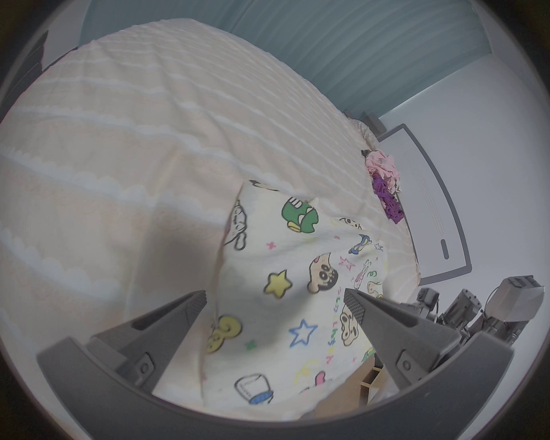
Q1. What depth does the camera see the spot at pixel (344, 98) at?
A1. 117.7 cm

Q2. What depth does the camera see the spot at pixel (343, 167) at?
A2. 41.5 cm

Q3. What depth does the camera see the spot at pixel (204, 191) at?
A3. 13.6 cm

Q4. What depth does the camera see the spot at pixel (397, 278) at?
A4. 44.3 cm

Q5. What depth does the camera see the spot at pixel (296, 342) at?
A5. 9.5 cm

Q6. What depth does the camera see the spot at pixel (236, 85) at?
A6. 24.4 cm

